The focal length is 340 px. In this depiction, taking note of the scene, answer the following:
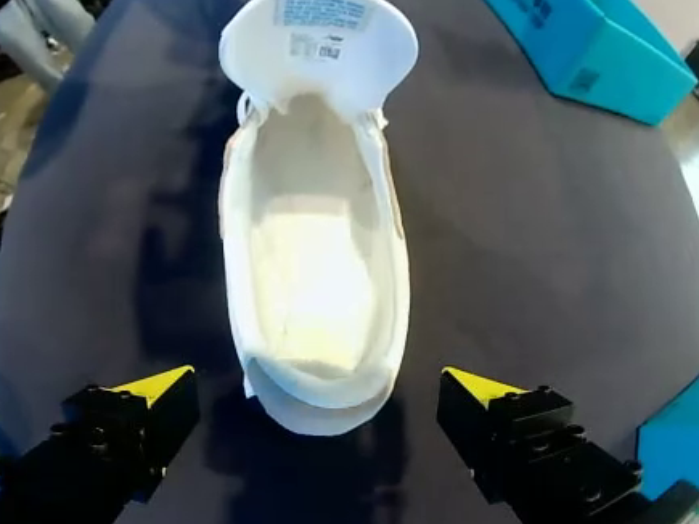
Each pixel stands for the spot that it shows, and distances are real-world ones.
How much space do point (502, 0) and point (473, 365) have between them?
52.1cm

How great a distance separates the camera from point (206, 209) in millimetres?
243

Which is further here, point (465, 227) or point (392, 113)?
point (392, 113)

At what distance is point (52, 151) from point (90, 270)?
167 millimetres

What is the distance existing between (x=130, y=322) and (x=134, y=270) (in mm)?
40

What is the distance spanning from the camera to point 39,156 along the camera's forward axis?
23.9cm

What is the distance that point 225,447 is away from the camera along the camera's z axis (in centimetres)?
19.5

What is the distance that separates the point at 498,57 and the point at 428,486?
0.472 meters

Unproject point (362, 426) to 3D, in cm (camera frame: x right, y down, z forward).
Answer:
(1.0, 11.2, 21.1)

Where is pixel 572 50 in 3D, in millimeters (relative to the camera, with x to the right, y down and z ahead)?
(277, -247, 280)

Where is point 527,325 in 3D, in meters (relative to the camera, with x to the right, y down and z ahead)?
(0.146, 0.052, 0.245)

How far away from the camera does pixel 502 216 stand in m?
0.272

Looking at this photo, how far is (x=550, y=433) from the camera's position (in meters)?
0.064

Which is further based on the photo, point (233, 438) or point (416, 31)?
point (416, 31)

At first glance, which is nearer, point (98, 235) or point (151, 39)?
point (98, 235)

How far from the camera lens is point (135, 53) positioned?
29.5 centimetres

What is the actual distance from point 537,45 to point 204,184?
0.447 meters

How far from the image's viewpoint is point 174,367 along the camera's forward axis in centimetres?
20.6

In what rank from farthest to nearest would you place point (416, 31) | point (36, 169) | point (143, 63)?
1. point (416, 31)
2. point (143, 63)
3. point (36, 169)

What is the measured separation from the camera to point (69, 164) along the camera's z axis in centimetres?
24.1

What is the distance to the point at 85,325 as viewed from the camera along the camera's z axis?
0.203m

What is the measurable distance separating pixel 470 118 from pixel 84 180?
0.382 metres

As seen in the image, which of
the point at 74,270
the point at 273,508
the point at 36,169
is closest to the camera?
the point at 273,508
